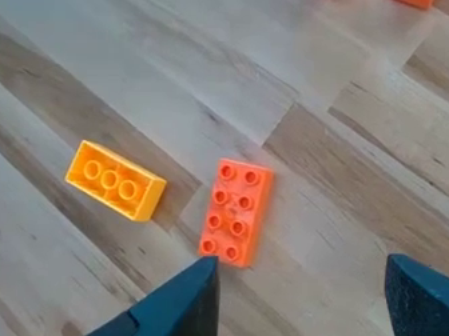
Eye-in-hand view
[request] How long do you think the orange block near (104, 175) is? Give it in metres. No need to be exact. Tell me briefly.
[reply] In real life, the orange block near (104, 175) is about 0.07 metres long.
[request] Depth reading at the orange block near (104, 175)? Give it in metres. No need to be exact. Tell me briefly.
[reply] Looking through the camera, the orange block near (104, 175) is about 0.29 metres away.
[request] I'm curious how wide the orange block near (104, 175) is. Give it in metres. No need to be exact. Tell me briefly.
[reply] To grasp the orange block near (104, 175), the gripper must open about 0.03 metres.
